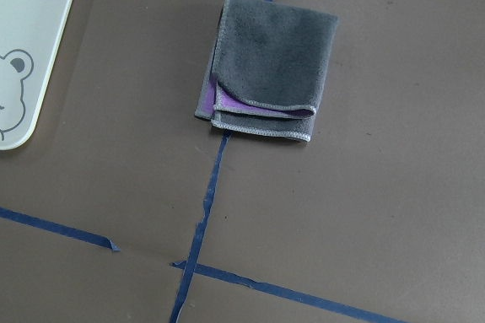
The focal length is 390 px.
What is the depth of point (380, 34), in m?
0.408
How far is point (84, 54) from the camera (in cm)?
41.4
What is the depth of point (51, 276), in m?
0.396
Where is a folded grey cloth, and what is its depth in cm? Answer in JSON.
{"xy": [269, 71], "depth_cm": 39.5}
